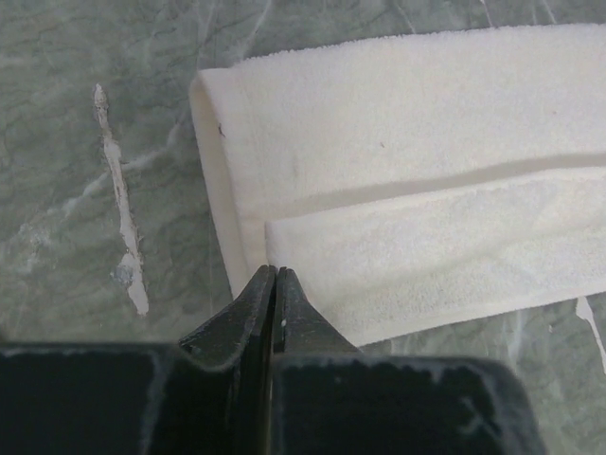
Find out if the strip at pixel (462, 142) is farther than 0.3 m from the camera No
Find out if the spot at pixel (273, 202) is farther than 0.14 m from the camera Yes
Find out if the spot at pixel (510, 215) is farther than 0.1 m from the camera Yes
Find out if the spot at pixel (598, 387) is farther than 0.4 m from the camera No
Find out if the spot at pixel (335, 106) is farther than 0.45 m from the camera No
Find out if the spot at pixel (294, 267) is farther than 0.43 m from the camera No
